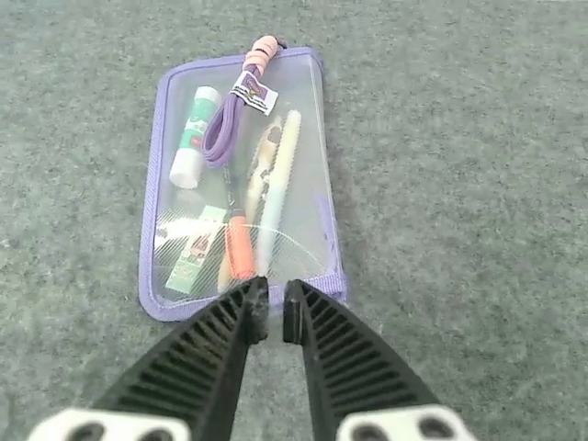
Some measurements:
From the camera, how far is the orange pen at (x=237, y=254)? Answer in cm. 25 cm or so.
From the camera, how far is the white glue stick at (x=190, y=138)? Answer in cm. 30 cm or so.
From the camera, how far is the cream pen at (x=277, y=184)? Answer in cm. 30 cm or so.
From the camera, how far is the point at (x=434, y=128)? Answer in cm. 32 cm or so.
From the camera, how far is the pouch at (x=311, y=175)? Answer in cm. 30 cm or so.
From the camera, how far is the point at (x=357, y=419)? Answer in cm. 8 cm or so.
